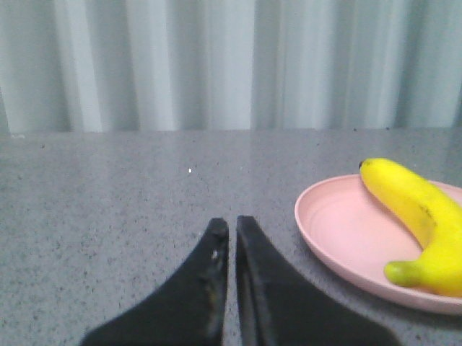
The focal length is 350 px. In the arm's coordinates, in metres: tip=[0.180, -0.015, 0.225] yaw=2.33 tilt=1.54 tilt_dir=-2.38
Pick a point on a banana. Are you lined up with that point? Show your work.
Banana: at (422, 216)
Where the gripper would land if it went straight down: below the image
Error right in the image ≈ 0.172 m
Error up in the image ≈ 0.170 m
Image right, in the arm's axes = (cos(yaw), sin(yaw)) = (cos(2.33), sin(2.33)) = (-0.688, 0.725)
Image up, in the arm's axes = (-sin(yaw), cos(yaw)) = (-0.725, -0.688)
Move = error right × image right + error up × image up = 0.172 × (-0.688, 0.725) + 0.170 × (-0.725, -0.688) = (-0.242, 0.008) m
Goal = tip + move = (0.180, -0.015) + (-0.242, 0.008) = (-0.062, -0.007) m
Length of the move = √((-0.242)² + 0.008²) = 0.242 m
Lined up (within 0.02 m)? 0.242 ≥ 0.02, so no
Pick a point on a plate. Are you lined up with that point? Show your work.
Plate: at (339, 231)
Where the gripper would land if it went straight down: below the image
Error right in the image ≈ 0.116 m
Error up in the image ≈ 0.200 m
Image right, in the arm's axes = (cos(yaw), sin(yaw)) = (cos(2.33), sin(2.33)) = (-0.688, 0.725)
Image up, in the arm's axes = (-sin(yaw), cos(yaw)) = (-0.725, -0.688)
Move = error right × image right + error up × image up = 0.116 × (-0.688, 0.725) + 0.200 × (-0.725, -0.688) = (-0.225, -0.053) m
Goal = tip + move = (0.180, -0.015) + (-0.225, -0.053) = (-0.045, -0.068) m
Length of the move = √((-0.225)² + (-0.053)²) = 0.231 m
Lined up (within 0.02 m)? 0.231 ≥ 0.02, so no
